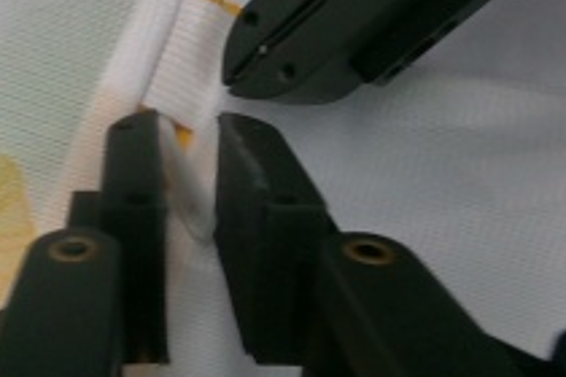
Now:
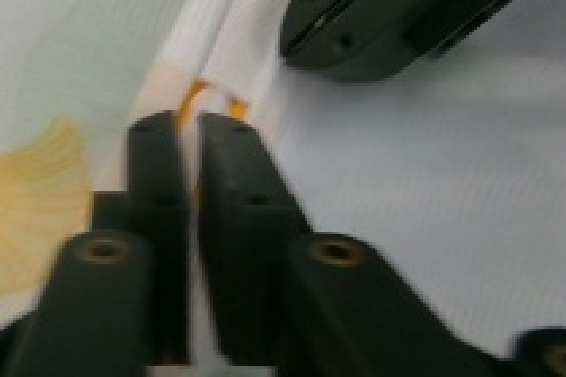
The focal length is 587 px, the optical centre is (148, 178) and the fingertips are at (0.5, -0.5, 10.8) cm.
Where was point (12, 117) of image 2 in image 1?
out of view
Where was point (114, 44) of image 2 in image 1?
[53, 71]
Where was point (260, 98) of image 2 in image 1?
[204, 126]
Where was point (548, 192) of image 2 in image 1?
[498, 225]
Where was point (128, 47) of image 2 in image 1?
[67, 74]
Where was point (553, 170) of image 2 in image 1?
[506, 198]
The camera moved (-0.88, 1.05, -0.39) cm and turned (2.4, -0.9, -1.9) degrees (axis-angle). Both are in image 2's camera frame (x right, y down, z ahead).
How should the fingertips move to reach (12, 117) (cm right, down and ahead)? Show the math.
Match in image 1: out of view, so can't triangulate
Estimated depth ≈ 11.4 cm
Right of the camera = (x - centre x) × depth / focal length = (12 - 148) × 11.4 / 587 = -2.6 cm
Down from the camera = (y - centre y) × depth / focal length = (117 - 178) × 11.4 / 587 = -1.2 cm
From the fingertips = (right, down, depth) - fingertips = (-2.6, -1.2, 11.4) - (0.5, -0.5, 10.8) = (-3.1, -0.7, 0.6) cm
Would the fingertips close on that exact spot? maybe
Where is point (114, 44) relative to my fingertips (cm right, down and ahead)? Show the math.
Match in image 1: (53, 71)
Lens distortion: small
Without the rotation = (53, 71) rotated by (-2.4, 0.9, 1.9) degrees = (66, 94)
Shift in y = 94 - 44 = 50 px
Pixels from centre = 94 - 178 = -84 px
Depth = (focal length × move down - pixels from centre × move ahead) / shift = (587 × 1.05 - (-84) × (-0.39)) / 50 = (616.35 - 32.76) / 50 = 583.59 / 50 = 11.7 cm
Right of the camera = (x - centre x) × depth / focal length = (114 - 148) × 11.7 / 587 = -0.7 cm
Down from the camera = (y - centre y) × depth / focal length = (44 - 178) × 11.7 / 587 = -2.7 cm
From the fingertips = (right, down, depth) - fingertips = (-0.7, -2.7, 11.7) - (0.5, -0.5, 10.8) = (-1.2, -2.2, 0.9) cm
Would the fingertips close on that exact spot? no
